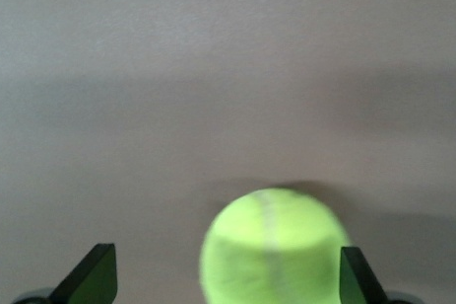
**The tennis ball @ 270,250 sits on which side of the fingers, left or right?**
I'm going with right.

